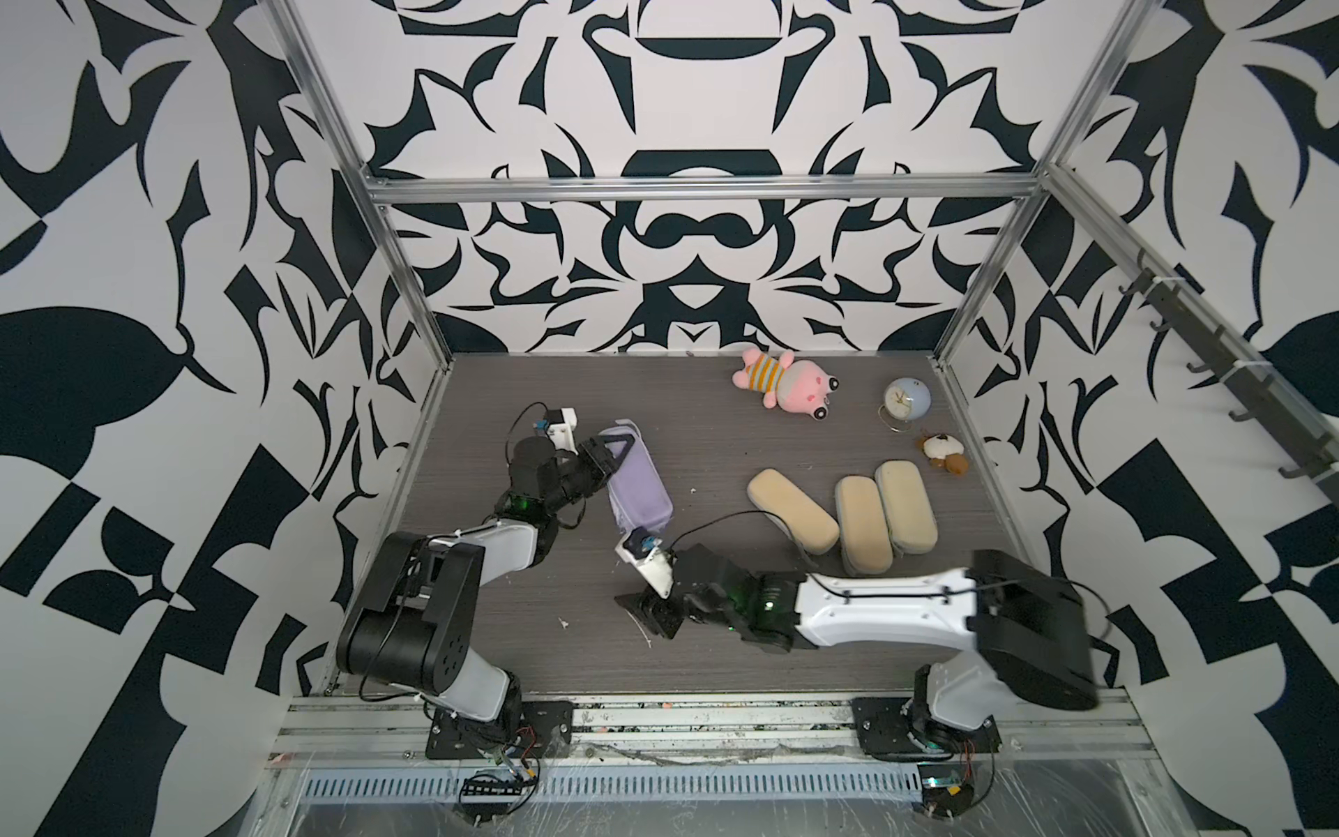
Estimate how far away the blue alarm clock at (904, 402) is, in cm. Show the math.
Real span ≈ 10.8 cm
Edges: (885, 421), (924, 382)
Apparent span = √((924 - 885)² + (421 - 382)²) = 55 px
Focal length ≈ 530 px
Distance = focal length · real span / apparent span = 530 · 10.8 / 55 = 104.1 cm
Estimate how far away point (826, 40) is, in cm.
78.7
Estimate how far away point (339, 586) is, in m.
0.900
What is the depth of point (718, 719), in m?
0.764
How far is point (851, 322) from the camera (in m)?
1.210
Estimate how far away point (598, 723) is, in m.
0.765
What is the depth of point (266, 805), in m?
0.709
